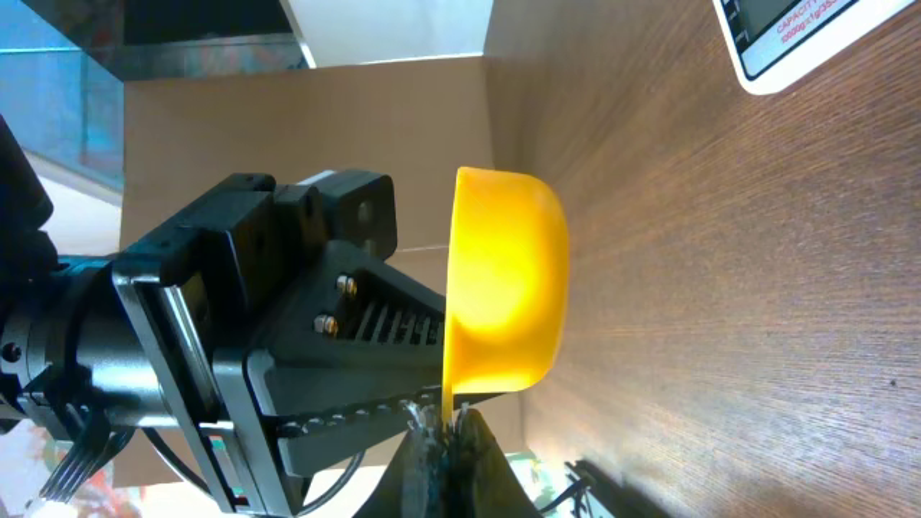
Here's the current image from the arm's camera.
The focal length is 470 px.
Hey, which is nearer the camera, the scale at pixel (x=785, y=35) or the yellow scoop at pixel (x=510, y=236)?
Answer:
Pretty sure it's the yellow scoop.
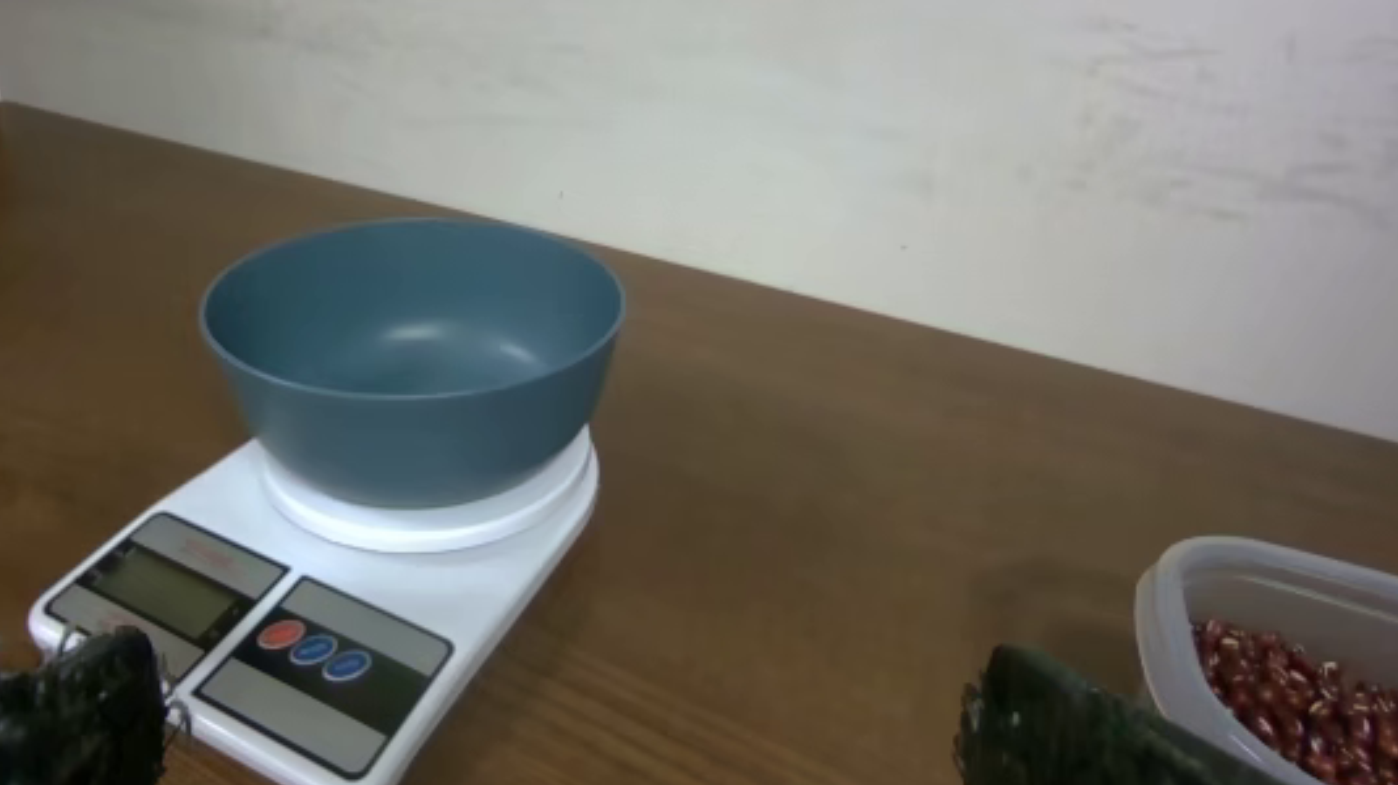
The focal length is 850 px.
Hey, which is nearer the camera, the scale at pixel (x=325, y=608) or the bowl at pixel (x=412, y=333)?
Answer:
Pretty sure it's the scale.
